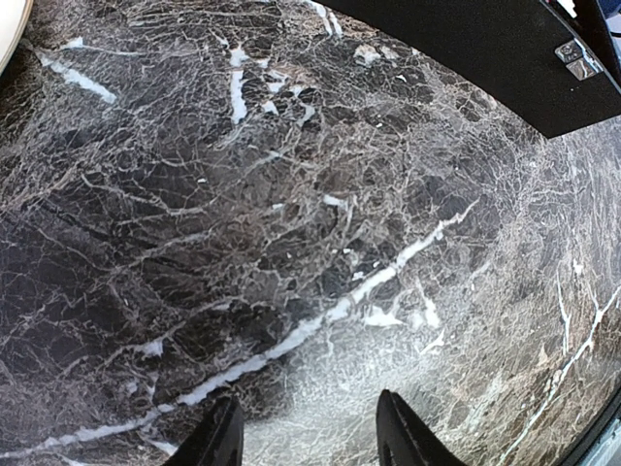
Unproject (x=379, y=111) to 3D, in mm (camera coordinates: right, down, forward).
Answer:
(38, -60, 152)

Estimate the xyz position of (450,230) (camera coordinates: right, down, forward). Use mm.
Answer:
(75, -2, 159)

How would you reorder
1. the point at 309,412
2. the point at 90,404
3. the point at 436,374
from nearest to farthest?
the point at 90,404 → the point at 309,412 → the point at 436,374

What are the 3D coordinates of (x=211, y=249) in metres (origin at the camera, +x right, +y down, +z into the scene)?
(-0.035, 0.006, 0.124)

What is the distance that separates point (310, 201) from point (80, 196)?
0.309 ft

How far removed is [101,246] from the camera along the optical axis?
11.2cm

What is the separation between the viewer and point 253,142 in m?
0.133

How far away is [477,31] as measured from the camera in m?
0.134

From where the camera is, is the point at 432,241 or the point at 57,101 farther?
the point at 432,241

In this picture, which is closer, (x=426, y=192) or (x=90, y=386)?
(x=90, y=386)

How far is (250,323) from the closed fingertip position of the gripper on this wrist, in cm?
4.5

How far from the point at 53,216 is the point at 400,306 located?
0.154 meters

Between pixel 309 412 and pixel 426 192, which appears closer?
pixel 309 412

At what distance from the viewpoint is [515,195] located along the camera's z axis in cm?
17.8

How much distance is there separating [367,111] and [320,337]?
4.15 inches

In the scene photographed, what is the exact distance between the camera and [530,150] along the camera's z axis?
0.618ft

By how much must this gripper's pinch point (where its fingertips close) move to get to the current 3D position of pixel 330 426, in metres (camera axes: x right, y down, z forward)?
(0.010, 0.034, 0.041)

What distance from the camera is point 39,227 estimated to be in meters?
0.104

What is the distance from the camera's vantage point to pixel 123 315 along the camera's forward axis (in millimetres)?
112

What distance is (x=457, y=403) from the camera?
153mm

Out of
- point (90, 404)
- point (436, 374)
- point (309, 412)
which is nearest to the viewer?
point (90, 404)

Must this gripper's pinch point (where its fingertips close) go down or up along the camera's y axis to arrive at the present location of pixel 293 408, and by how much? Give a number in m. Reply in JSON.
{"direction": "down", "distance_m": 0.022}

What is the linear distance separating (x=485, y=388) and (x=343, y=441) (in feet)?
0.303

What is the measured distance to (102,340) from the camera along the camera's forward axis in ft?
0.355

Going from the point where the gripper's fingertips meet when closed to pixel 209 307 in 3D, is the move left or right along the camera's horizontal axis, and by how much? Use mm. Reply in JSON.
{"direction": "left", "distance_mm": 38}

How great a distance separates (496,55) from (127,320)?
0.221 meters

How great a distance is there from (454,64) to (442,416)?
0.199m
